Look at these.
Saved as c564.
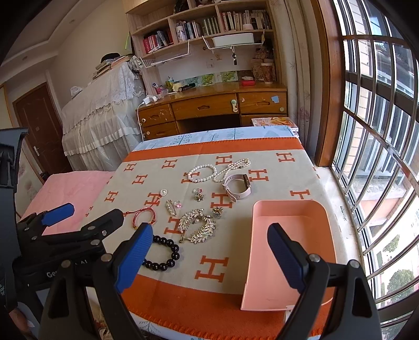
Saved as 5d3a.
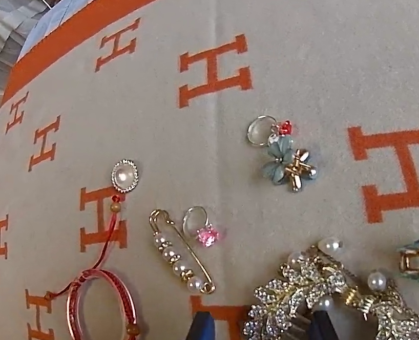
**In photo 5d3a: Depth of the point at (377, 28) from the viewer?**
14.1 centimeters

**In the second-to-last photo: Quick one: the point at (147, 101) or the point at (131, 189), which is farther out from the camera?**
the point at (147, 101)

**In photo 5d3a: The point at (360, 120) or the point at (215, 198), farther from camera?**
the point at (215, 198)

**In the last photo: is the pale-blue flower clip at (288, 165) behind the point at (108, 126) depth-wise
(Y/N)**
N

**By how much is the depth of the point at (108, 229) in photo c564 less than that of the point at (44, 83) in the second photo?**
18.8 centimeters

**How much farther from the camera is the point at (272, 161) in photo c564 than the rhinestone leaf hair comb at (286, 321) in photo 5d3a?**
29.1 centimeters

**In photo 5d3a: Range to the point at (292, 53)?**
15.9 centimeters

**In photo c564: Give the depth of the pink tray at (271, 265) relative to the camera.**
21.1 centimeters

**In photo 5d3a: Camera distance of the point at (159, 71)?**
20.5 centimeters

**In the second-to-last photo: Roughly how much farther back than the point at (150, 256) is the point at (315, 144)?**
59.1 centimeters

